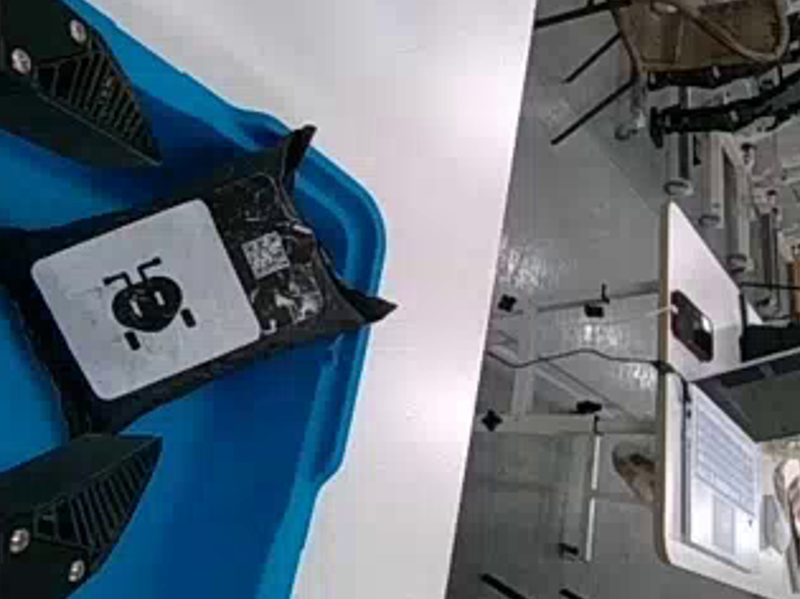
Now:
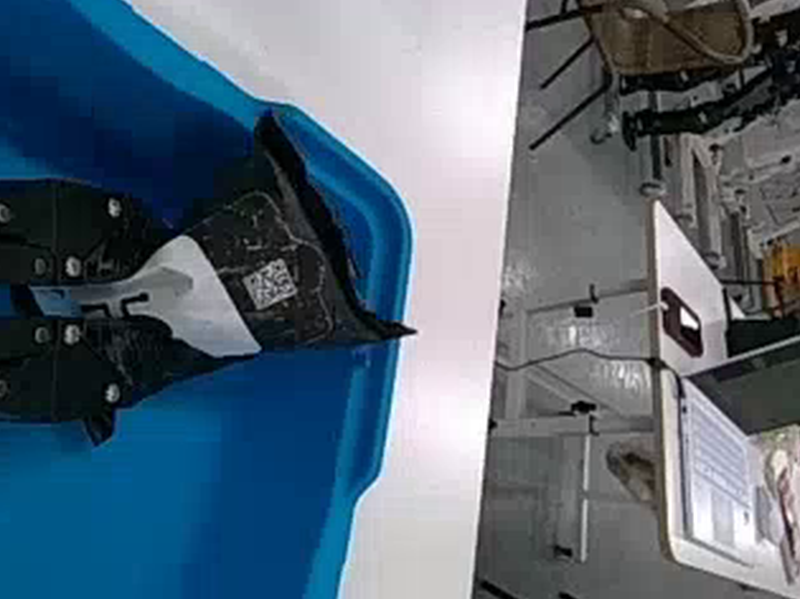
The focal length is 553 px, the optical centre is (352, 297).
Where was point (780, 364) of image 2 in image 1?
[791, 372]
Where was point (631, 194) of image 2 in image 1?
[654, 192]
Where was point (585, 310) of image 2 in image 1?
[595, 310]
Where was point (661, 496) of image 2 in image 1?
[660, 498]
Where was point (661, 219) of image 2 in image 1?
[676, 221]
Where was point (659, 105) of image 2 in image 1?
[689, 101]
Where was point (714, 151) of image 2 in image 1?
[746, 149]
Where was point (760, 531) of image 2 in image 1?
[765, 539]
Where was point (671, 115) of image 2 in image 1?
[700, 112]
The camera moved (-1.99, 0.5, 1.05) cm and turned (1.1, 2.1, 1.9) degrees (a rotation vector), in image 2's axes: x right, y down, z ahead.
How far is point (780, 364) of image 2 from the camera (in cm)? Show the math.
Same point in image 1: (791, 372)
Lens distortion: small
With the camera's turn undone = (791, 372) rotated by (-1.1, -2.1, -1.9) degrees = (762, 367)
Parallax in x = 762 - 780 = -18 px
Pixels from centre = 762 - 352 = 410 px
Depth = (focal length · move right - pixels from centre · move ahead) / parallax = (553 · (-1.99) - 410 · 1.05) / (-18) = (-1100.47 - 430.5) / (-18) = -1530.97 / (-18) = 85.1 cm
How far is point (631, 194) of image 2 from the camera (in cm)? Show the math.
Same point in image 1: (654, 192)
Lens distortion: small
With the camera's turn undone = (654, 192) rotated by (-1.1, -2.1, -1.9) degrees = (624, 195)
Parallax in x = 624 - 631 = -7 px, too small to triangulate
Depth by eye ≈ 296.9 cm
